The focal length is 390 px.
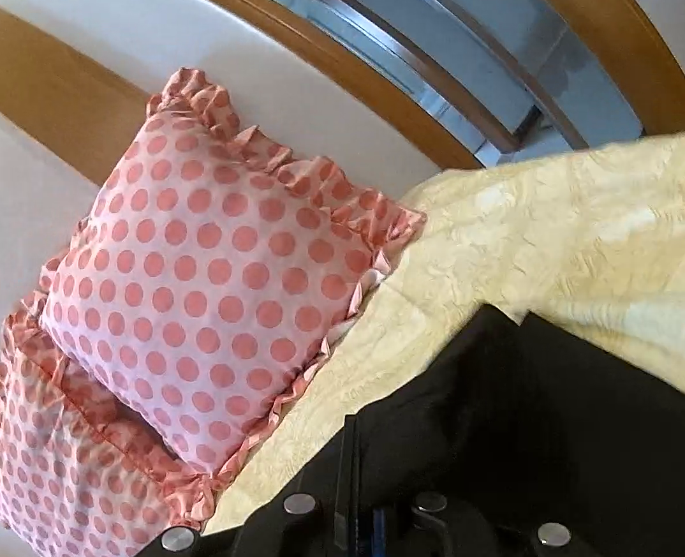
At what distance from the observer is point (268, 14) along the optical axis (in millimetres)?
559

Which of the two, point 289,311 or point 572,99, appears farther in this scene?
point 572,99

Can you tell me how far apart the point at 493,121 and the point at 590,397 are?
259.7 cm

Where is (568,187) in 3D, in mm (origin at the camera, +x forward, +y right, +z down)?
(224, 147, -64)

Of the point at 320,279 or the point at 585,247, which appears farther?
the point at 320,279

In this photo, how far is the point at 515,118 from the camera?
2.245m

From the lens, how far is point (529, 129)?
7.390 ft

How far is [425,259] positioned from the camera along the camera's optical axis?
1.125ft

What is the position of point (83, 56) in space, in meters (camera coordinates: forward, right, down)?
(0.489, -0.447, -0.398)

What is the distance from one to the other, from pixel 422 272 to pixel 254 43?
19.74 inches

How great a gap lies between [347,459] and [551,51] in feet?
4.691

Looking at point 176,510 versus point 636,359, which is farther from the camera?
point 176,510

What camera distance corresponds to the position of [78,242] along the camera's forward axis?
461mm

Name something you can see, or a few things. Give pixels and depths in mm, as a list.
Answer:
- pale yellow patterned bedspread (652,268): 134 mm

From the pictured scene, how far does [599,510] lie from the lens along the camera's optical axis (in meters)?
0.091

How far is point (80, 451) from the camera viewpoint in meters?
0.452

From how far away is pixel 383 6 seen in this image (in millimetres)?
1891

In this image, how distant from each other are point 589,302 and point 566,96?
126.9 cm
